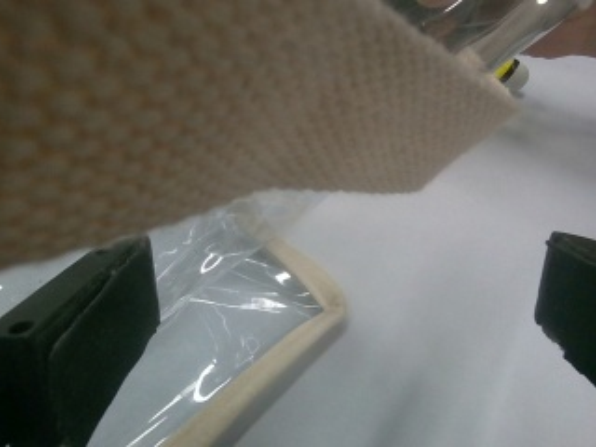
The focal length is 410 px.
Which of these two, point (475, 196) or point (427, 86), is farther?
point (475, 196)

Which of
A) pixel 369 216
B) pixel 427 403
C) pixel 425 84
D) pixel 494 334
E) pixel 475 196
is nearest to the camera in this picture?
pixel 425 84

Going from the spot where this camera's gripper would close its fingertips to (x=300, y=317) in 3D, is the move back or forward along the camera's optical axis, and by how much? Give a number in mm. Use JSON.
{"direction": "forward", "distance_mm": 49}

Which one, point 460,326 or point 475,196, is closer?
point 460,326

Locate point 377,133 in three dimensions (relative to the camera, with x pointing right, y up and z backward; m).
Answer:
(0.013, 0.015, -0.066)

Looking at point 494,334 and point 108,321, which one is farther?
point 494,334

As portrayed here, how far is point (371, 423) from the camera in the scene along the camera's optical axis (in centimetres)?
14.1

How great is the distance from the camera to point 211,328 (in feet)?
0.51

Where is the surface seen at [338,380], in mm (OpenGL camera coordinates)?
(15, -59, -151)

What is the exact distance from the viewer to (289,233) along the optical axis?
20.3 centimetres

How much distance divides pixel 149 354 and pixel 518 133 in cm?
30.8

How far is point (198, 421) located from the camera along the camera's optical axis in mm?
122

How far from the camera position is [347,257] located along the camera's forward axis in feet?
0.64

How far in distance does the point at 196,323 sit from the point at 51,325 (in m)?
0.10

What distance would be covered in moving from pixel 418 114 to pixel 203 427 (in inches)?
4.24

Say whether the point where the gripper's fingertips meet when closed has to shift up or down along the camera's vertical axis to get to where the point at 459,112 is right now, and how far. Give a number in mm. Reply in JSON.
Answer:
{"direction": "up", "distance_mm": 28}

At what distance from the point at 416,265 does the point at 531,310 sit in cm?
5.7

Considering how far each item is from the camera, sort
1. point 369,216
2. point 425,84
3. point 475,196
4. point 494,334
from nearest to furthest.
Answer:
point 425,84, point 494,334, point 369,216, point 475,196

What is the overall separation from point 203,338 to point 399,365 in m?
0.08

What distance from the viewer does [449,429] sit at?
0.14 metres

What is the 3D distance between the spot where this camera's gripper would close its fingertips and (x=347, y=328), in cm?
6.6

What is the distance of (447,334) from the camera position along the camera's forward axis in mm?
172

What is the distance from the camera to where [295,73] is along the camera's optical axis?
0.04 m

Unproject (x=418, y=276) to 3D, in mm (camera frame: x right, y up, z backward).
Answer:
(58, -25, -193)

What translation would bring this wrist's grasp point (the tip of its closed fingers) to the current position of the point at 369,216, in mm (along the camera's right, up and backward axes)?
(27, 11, -106)

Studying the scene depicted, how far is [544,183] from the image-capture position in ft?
0.88

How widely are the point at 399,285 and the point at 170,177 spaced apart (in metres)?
0.16
